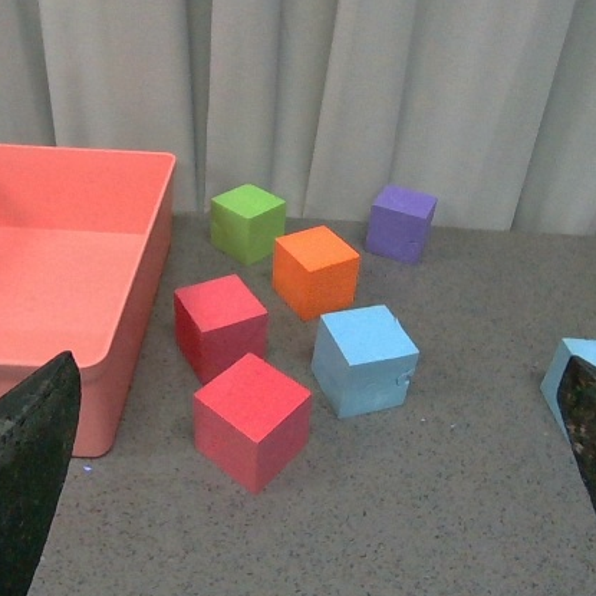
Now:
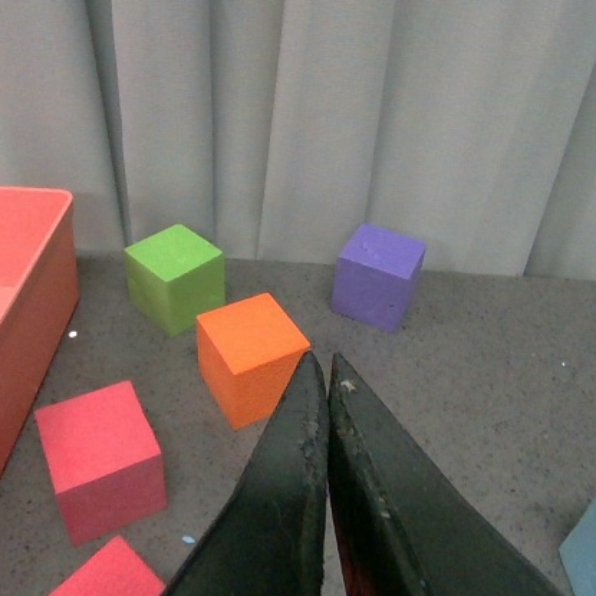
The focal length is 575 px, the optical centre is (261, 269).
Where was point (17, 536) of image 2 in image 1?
[163, 377]
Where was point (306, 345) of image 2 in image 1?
[357, 256]
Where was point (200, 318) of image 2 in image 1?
[279, 240]
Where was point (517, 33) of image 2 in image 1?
[502, 38]
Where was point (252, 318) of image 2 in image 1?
[316, 239]
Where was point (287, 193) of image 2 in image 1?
[330, 161]
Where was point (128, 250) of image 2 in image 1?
[214, 200]
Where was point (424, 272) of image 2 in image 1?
[433, 226]
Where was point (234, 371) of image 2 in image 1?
[309, 269]
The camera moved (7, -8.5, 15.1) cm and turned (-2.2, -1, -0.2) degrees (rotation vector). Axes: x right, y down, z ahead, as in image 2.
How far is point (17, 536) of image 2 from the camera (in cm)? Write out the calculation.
Match in image 1: (163, 377)
Lens distortion: small
Corrected for the turn = (163, 377) rotated by (2.2, 1, 0.2) degrees = (174, 354)
Shift in y = 354 - 536 = -182 px
Pixels from centre = 354 - 269 = 85 px
Depth = (focal length * move down - pixels from centre * move ahead) / shift = (575 * (-8.5) - 85 * 15.1) / (-182) = (-4887.5 - 1283.5) / (-182) = -6171 / (-182) = 33.9 cm
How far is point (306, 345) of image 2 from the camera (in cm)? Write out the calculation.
Match in image 1: (357, 256)
Lens distortion: small
Corrected for the turn = (357, 256) rotated by (2.2, 1, 0.2) degrees = (368, 234)
Shift in y = 234 - 345 = -111 px
Pixels from centre = 234 - 269 = -35 px
Depth = (focal length * move down - pixels from centre * move ahead) / shift = (575 * (-8.5) - (-35) * 15.1) / (-111) = (-4887.5 - (-528.5)) / (-111) = -4359 / (-111) = 39.3 cm
